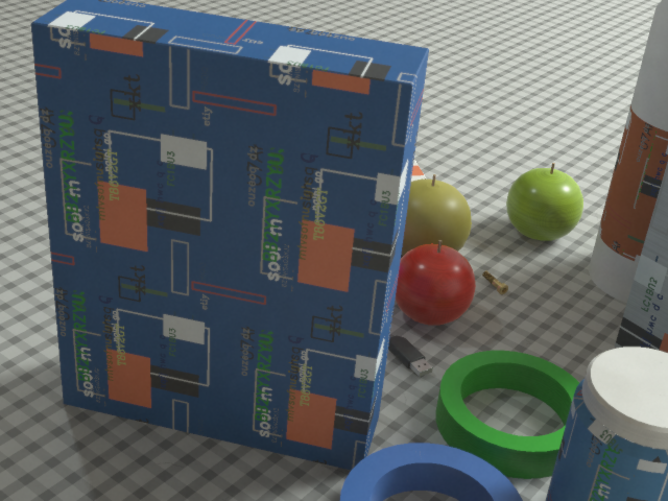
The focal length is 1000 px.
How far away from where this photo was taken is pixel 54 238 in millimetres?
599

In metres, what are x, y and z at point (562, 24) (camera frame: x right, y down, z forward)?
(0.325, -0.322, 1.423)

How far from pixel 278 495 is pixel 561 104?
2.335ft

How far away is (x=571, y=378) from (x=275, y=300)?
9.45 inches

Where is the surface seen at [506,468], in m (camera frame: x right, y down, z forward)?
(0.111, 0.140, 0.644)

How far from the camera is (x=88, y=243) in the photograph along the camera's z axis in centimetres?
59.6

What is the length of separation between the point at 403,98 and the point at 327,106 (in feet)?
0.132

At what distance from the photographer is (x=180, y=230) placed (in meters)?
0.575

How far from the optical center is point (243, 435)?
64.6cm

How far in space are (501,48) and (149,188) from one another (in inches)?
33.67

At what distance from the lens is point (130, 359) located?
2.084 feet

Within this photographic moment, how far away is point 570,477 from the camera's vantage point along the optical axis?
1.861 ft

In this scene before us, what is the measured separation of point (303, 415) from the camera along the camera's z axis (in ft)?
2.052

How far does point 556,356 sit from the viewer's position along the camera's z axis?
0.761 metres

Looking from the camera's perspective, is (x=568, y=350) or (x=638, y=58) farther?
(x=638, y=58)

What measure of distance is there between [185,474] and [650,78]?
0.445m

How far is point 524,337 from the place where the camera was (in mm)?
778

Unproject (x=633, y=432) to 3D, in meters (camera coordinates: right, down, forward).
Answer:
(0.157, 0.096, 0.526)

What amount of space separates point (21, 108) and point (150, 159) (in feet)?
1.832
